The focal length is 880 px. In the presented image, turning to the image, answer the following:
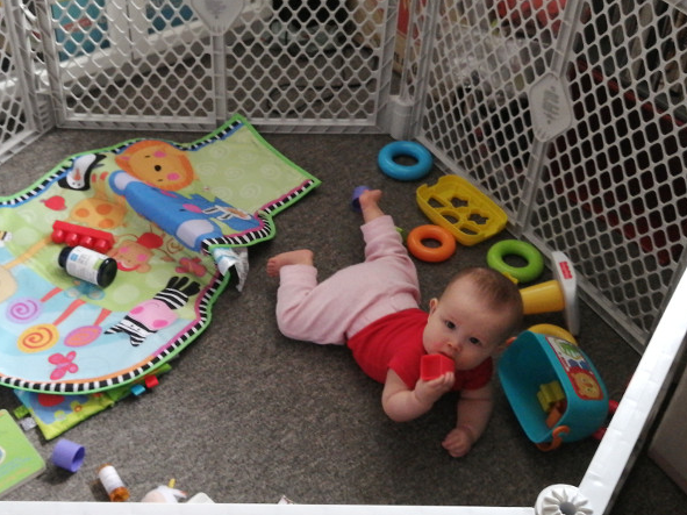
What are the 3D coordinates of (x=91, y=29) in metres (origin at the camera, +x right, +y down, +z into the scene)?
(-0.61, -0.55, 2.07)

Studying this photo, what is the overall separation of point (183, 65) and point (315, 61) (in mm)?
432

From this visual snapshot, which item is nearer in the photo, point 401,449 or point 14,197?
point 401,449

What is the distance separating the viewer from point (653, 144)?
1.66m

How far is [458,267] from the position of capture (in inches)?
74.0

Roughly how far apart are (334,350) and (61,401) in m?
0.52

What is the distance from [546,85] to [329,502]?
2.87 ft

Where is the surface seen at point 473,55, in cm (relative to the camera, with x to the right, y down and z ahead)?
(28, -43, 193)

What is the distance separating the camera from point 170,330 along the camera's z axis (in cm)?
165

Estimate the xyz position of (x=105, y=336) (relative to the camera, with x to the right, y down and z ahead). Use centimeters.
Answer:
(-45, 15, 163)

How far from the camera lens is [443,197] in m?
2.01

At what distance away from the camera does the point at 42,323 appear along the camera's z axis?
1.65 meters

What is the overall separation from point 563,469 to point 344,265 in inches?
23.5

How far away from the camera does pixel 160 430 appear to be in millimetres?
1525

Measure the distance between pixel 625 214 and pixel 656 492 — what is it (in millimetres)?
530

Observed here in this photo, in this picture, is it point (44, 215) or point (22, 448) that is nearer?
point (22, 448)

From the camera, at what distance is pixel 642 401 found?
30.6 inches

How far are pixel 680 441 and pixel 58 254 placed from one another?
3.95 ft

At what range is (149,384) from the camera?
1579 mm

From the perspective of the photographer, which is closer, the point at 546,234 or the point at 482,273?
the point at 482,273

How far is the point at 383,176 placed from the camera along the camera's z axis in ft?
6.87
